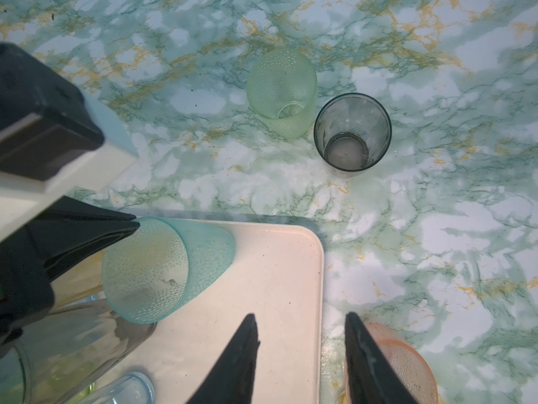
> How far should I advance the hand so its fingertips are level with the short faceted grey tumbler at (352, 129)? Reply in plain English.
The short faceted grey tumbler at (352, 129) lies ahead of the gripper tips, along the gripper axis, by 0.228 metres.
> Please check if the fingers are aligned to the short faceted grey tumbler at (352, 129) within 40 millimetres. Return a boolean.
false
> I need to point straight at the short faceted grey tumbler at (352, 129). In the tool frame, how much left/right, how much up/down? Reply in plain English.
To center the short faceted grey tumbler at (352, 129) on the tool axis, the gripper moves 0.071 metres right and 0.031 metres up.
